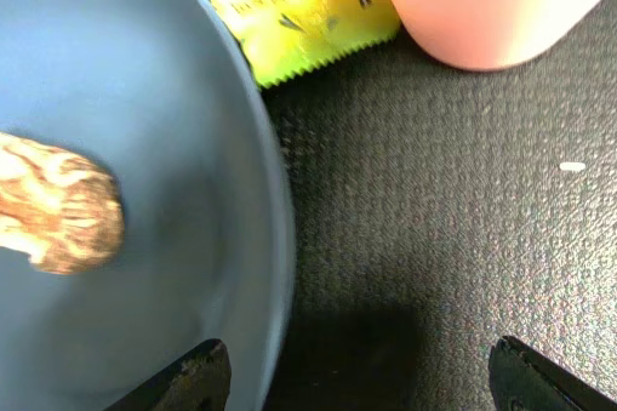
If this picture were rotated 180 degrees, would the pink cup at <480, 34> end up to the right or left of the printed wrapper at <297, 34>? left
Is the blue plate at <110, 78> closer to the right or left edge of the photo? left
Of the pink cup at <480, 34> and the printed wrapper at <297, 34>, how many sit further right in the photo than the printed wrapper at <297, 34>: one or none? one
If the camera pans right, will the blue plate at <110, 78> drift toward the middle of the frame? no
